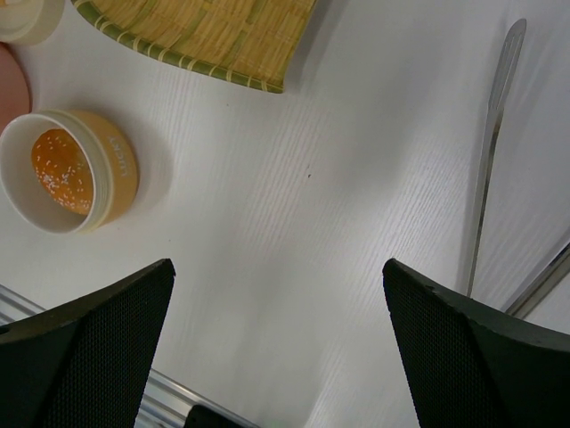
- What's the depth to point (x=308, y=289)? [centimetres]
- 33.3 centimetres.
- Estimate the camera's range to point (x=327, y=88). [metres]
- 0.278 metres.
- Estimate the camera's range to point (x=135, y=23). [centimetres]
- 28.0 centimetres.
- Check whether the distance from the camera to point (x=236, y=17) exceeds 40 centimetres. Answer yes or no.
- No.
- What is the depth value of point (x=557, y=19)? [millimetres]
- 229 millimetres.
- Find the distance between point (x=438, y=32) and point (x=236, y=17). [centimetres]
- 15.0 centimetres.
